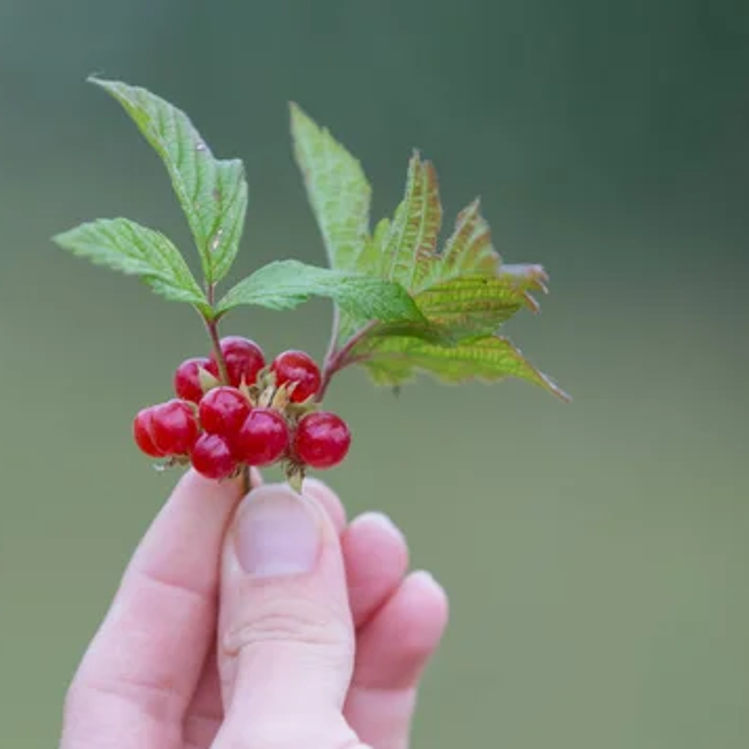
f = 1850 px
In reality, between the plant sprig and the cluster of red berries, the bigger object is the plant sprig.
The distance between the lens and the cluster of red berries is 12.0in.
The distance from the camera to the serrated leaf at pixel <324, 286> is 11.9in.
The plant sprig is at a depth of 12.9in.
